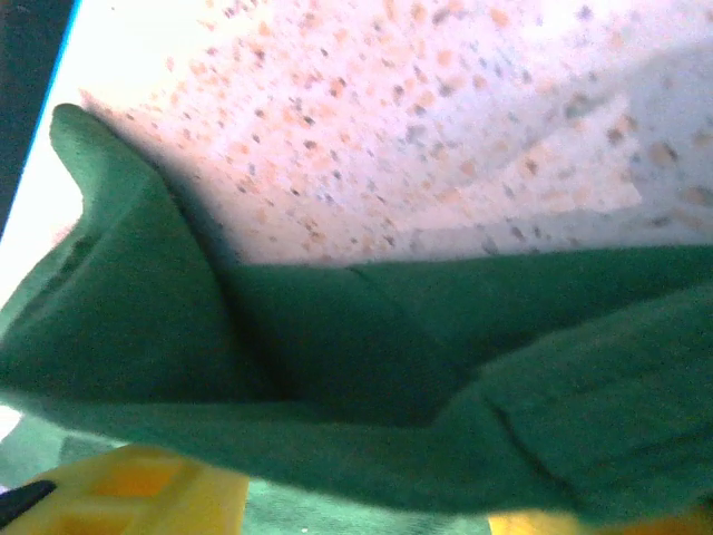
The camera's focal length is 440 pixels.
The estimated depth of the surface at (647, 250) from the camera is 66 mm.
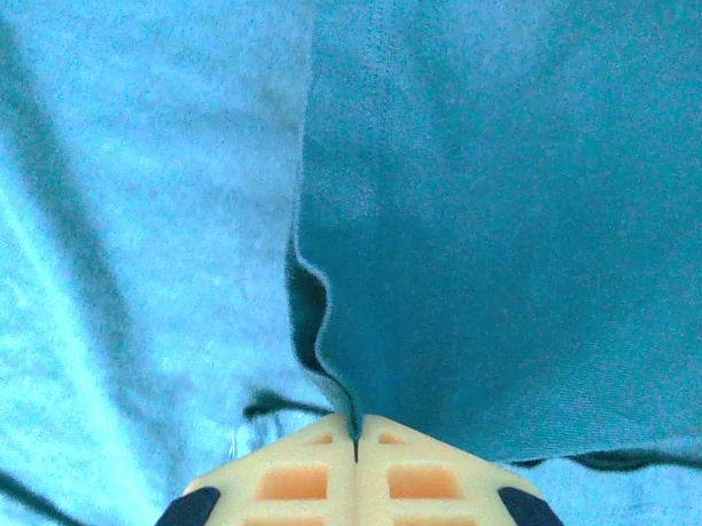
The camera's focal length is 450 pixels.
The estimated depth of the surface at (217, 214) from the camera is 157 mm.
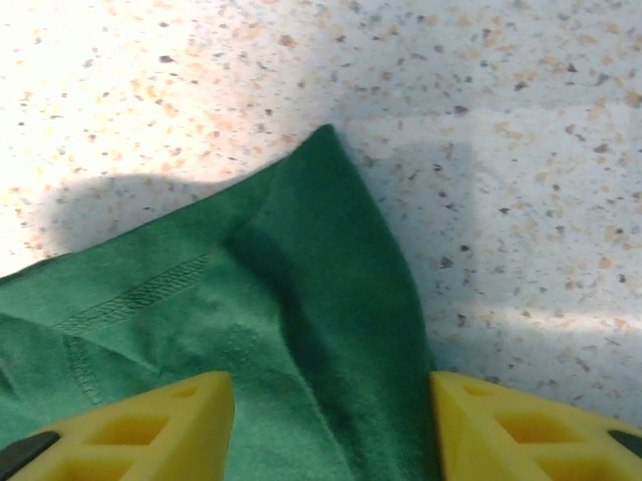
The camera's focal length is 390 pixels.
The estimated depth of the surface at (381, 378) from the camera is 100 mm.
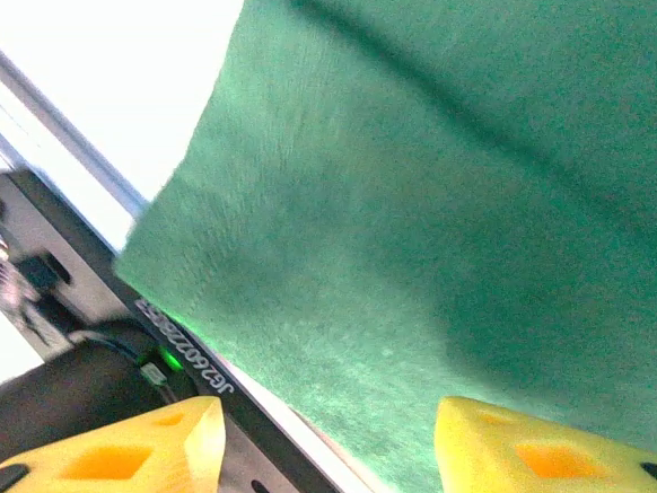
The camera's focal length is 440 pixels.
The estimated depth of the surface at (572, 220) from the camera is 87 mm.
